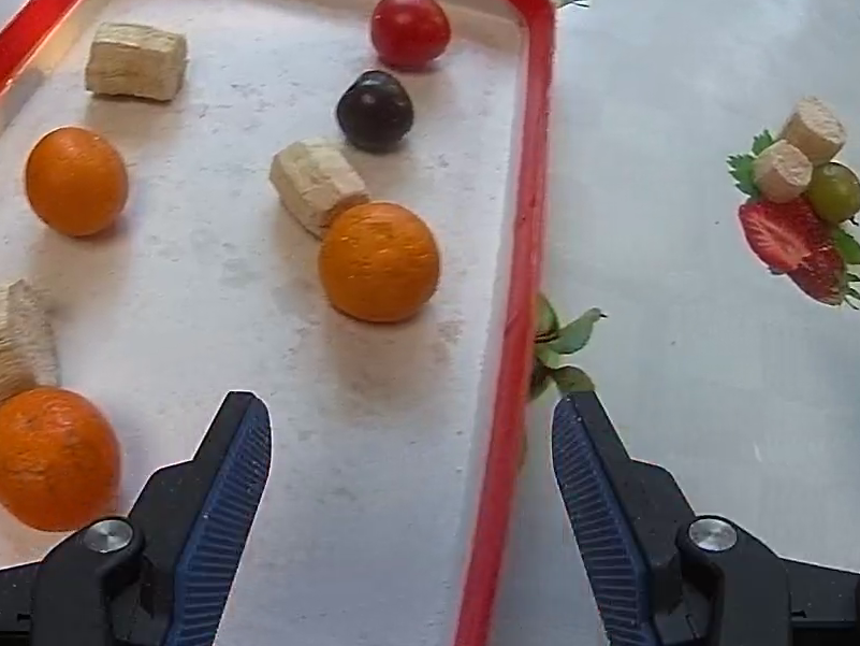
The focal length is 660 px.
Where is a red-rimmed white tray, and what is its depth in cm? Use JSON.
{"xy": [355, 623], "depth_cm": 14.5}
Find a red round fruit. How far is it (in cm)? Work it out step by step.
Location: (409, 27)
Endpoints: (370, 29), (450, 29)
Apparent span = 450 - 370 = 80 px
Real span ≈ 3.1 cm
Depth = focal length · real span / apparent span = 660 · 3.1 / 80 = 25.6 cm
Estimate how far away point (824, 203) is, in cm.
25.0
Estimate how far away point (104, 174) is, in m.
0.185
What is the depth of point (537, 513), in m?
0.171
